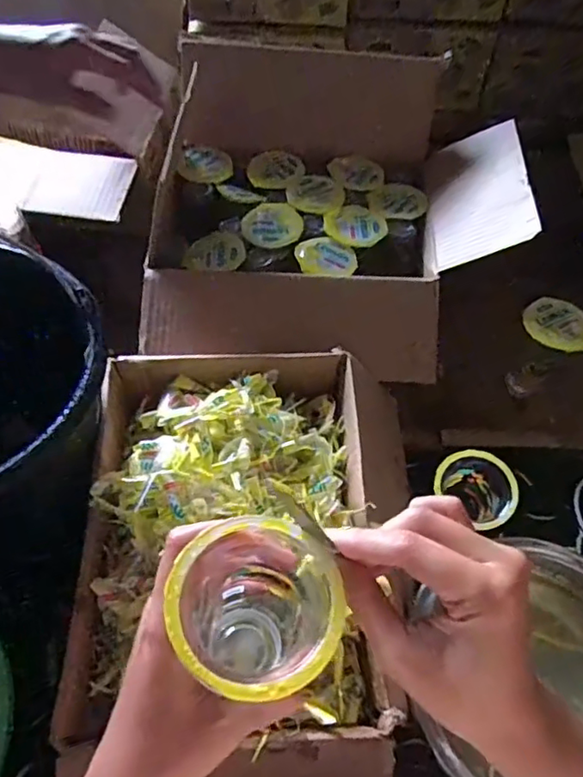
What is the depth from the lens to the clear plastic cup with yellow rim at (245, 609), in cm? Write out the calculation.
Edge pixels: (163, 609), (349, 610)
Real span across the view ≈ 9.4 cm
Span in pixels = √((349 - 163)² + (610 - 609)²) = 186 px
Focal length ≈ 590 px
Depth = focal length × real span / span in pixels = 590 × 9.4 / 186 = 29.8 cm
